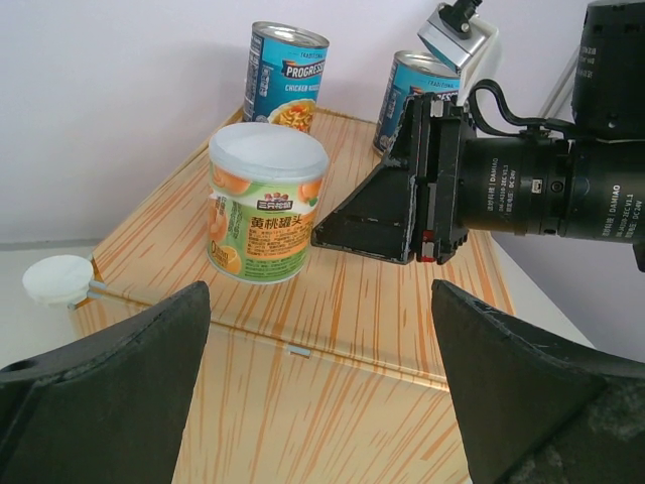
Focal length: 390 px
Under the convention that brightness falls off with distance from the lens in a depth image, which object shows up more brightly, the peach can at pixel (x=267, y=166) or the small can at pixel (x=287, y=54)?
Answer: the peach can
Pulled directly away from the camera, would the peach can at pixel (x=267, y=166) lead the way ahead of the small can at pixel (x=287, y=54)?
Answer: no
